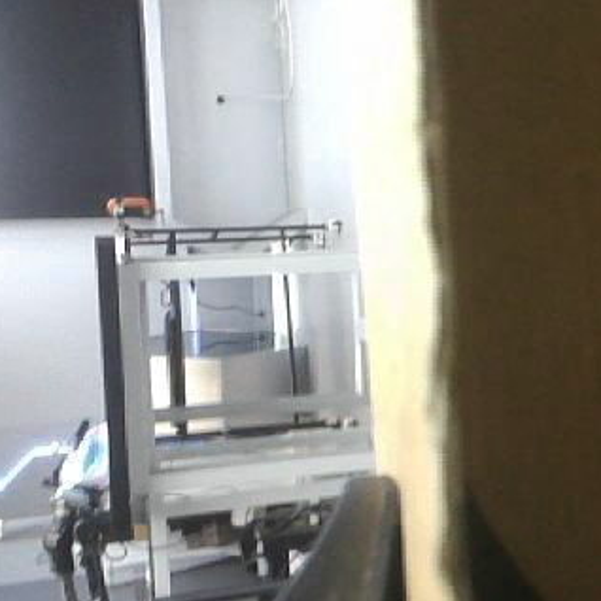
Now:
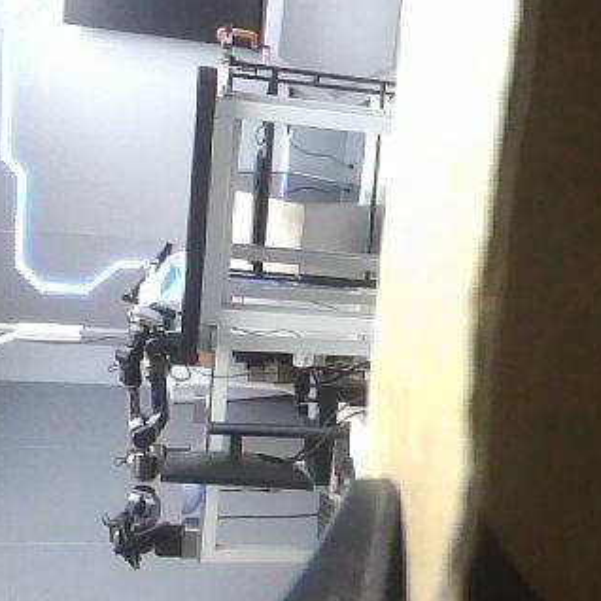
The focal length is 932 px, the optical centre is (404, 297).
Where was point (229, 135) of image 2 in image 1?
[135, 299]
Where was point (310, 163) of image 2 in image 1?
[220, 318]
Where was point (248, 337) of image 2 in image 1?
[183, 500]
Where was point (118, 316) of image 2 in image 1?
[40, 505]
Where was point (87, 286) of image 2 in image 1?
[2, 481]
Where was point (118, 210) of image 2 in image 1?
[26, 397]
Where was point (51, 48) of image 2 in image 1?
out of view
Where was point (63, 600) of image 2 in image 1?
out of view
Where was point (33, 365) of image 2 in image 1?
out of view
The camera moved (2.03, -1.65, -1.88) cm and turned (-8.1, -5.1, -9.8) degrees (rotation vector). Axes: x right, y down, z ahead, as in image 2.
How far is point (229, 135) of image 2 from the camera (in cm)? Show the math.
Same point in image 1: (135, 299)
Lens distortion: small
Corrected for the turn = (135, 299) rotated by (8.1, 5.1, 9.8) degrees = (234, 130)
Shift in x = 234 − 229 = 5 px, too small to triangulate
Depth by eye ≈ 269.7 cm
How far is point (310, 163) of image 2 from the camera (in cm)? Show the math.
Same point in image 1: (220, 318)
Lens distortion: small
Corrected for the turn = (220, 318) rotated by (8.1, 5.1, 9.8) degrees = (314, 162)
Shift in x = 314 − 310 = 4 px, too small to triangulate
Depth by eye ≈ 476.1 cm
